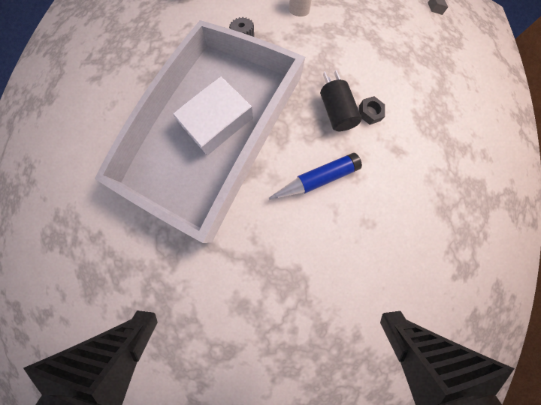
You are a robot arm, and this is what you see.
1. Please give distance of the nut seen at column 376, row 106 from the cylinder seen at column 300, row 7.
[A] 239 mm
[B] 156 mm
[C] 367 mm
B
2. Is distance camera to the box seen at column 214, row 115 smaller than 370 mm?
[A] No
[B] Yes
B
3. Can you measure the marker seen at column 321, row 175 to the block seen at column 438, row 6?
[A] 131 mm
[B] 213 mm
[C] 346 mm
C
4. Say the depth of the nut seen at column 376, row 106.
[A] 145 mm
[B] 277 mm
B
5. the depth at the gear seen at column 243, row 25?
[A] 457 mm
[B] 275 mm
B
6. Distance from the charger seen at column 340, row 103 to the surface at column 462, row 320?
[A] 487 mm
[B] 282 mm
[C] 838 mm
B
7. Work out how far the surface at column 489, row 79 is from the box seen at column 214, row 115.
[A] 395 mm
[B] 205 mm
A
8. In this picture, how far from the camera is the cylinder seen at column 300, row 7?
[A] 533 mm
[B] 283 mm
B
